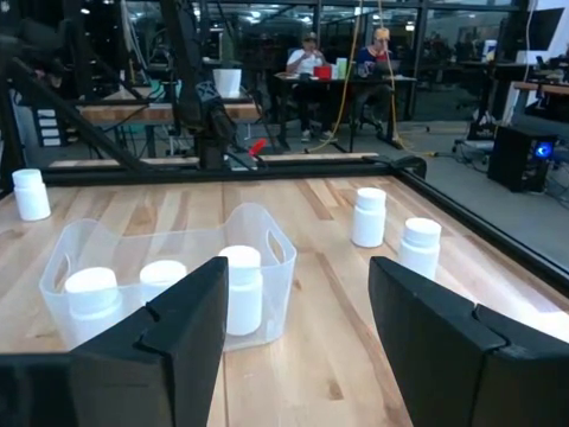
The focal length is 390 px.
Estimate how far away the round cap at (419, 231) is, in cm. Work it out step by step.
Real size ≈ 3.6 cm
Endpoints: (404, 229), (440, 235)
Size in pixels = √((440 − 404)² + (235 − 229)²) = 36 px
Depth = focal length × real size ÷ size in pixels = 390 × 3.6 ÷ 36 = 39.0 cm
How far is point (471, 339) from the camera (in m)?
0.063
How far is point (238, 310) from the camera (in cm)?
32.7
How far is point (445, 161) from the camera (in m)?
4.075
